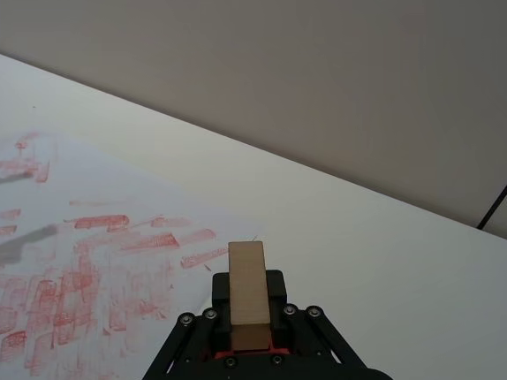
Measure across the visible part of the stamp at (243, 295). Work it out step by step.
Actual size ≈ 1.7 cm
Edge pixels: (229, 296), (267, 295)
Size in pixels = √((267 − 229)² + (296 − 295)²) = 38 px
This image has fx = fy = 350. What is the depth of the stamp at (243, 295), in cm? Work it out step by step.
Depth = focal length × actual size / size in pixels = 350 × 1.7 / 38 = 15.7 cm
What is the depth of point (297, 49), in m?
0.351
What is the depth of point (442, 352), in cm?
22.4
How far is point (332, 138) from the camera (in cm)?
37.7
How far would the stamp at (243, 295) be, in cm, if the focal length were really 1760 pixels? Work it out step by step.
Depth = focal length × actual size / size in pixels = 1760 × 1.7 / 38 = 78.7 cm
